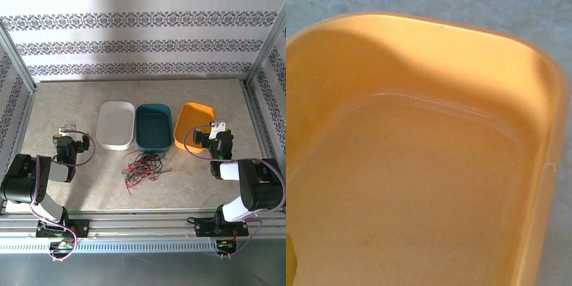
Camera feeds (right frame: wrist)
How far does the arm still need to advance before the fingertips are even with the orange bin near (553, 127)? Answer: around 2.7 in
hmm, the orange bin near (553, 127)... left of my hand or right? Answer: right
